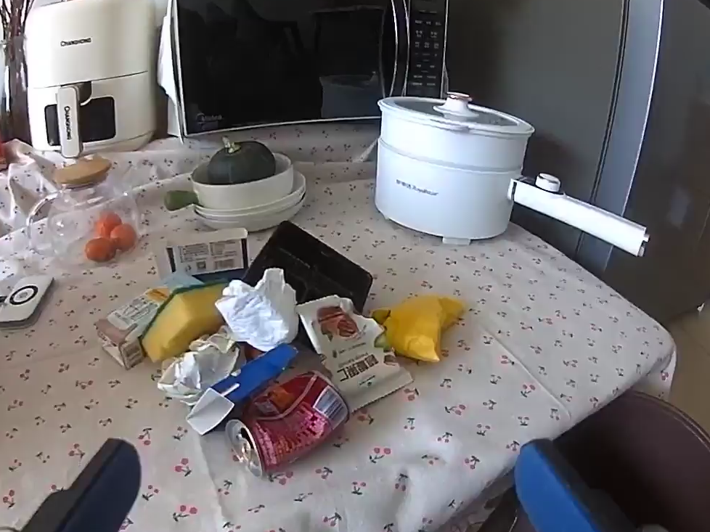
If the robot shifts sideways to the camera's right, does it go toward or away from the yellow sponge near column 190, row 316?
away from

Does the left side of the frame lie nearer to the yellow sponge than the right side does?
yes

